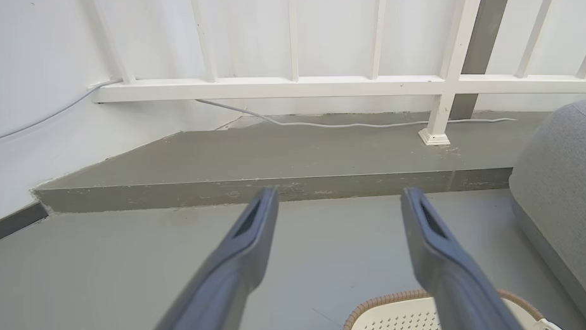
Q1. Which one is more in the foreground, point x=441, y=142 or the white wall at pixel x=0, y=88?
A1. Looks like the white wall at pixel x=0, y=88.

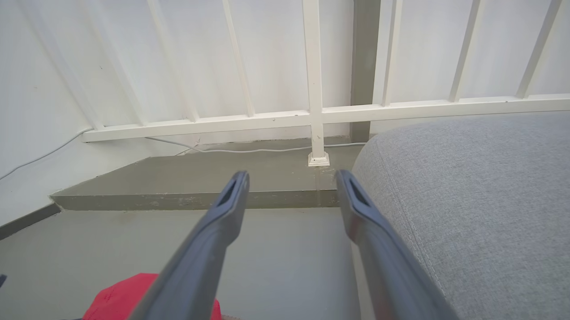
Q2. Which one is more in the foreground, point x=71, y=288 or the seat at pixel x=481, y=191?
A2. Looks like the seat at pixel x=481, y=191.

